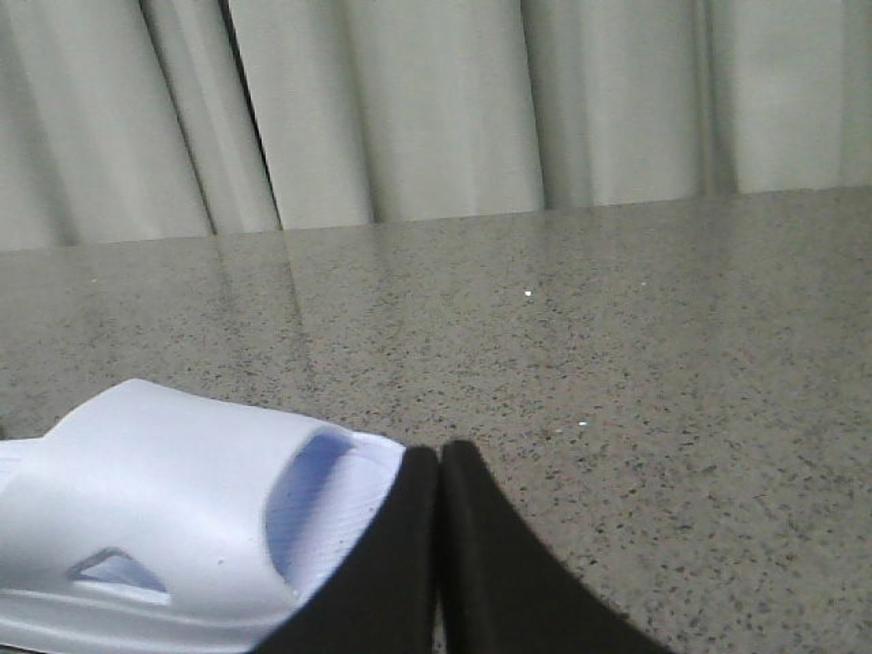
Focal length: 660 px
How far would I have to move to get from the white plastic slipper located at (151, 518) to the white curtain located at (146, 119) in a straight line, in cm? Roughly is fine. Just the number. 55
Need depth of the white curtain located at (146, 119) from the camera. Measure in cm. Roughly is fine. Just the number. 65
